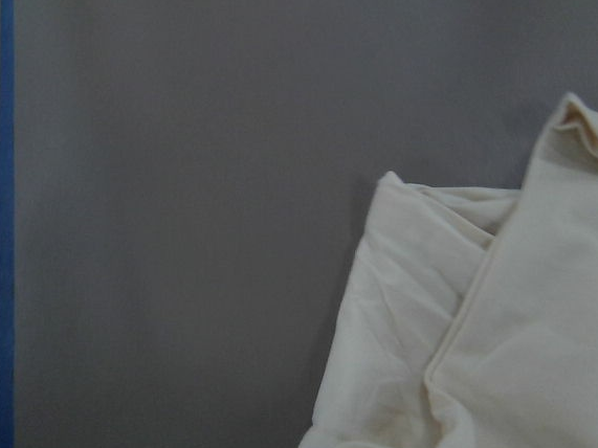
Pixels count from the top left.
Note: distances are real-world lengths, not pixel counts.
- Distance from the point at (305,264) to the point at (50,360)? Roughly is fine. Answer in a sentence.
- Taking depth into account, the point at (50,360) and the point at (305,264) are 5 in apart.
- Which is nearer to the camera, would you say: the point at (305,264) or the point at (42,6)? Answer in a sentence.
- Between the point at (305,264) and the point at (42,6), the one closer to the camera is the point at (305,264).
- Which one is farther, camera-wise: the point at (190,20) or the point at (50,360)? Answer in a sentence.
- As for the point at (190,20) and the point at (50,360), the farther away is the point at (190,20).
